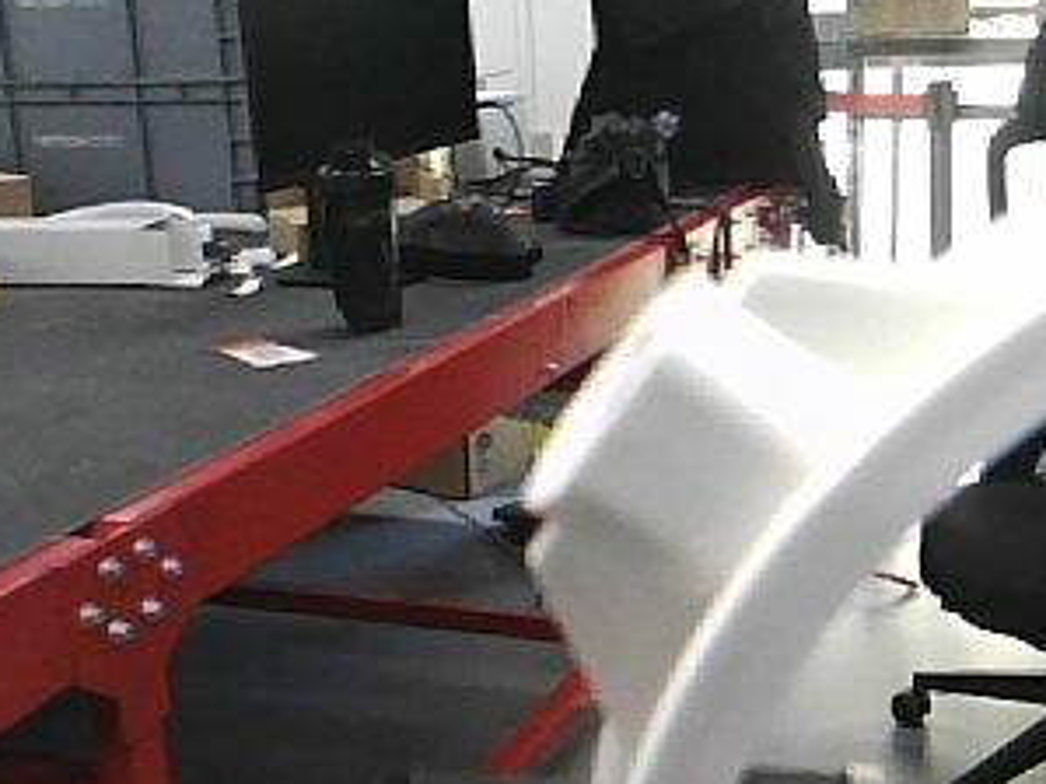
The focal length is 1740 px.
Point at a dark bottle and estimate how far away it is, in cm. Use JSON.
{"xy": [355, 190], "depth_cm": 186.2}
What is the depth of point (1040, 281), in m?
0.088
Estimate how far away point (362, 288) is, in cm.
190.8
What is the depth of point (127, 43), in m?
2.643
